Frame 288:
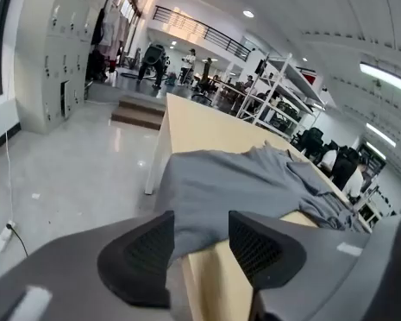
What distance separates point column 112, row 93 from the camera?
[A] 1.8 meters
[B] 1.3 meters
A
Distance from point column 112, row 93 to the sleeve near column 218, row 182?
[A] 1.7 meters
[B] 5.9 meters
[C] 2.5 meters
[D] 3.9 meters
C
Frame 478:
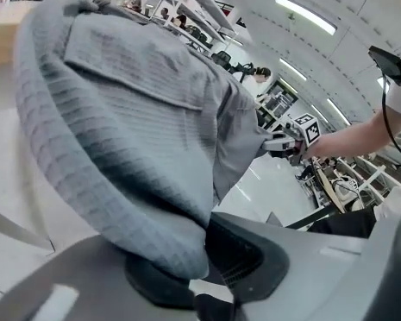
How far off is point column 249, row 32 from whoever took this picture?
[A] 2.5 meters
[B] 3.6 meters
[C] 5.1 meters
B
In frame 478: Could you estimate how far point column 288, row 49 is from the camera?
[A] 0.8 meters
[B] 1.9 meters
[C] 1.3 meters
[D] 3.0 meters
D
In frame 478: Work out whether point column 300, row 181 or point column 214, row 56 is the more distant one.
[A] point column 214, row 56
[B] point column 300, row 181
B
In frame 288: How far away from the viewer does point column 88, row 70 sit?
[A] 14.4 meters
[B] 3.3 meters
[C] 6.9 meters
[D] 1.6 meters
D
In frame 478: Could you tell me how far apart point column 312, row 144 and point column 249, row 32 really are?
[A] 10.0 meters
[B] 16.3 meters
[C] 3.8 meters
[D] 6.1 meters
D
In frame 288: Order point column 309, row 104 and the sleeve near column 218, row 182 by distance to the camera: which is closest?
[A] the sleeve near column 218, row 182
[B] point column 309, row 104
A
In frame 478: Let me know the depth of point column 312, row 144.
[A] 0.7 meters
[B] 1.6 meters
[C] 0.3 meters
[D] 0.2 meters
C
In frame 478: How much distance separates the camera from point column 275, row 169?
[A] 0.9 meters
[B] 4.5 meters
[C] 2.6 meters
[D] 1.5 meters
C
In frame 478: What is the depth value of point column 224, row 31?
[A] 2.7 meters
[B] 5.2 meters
A
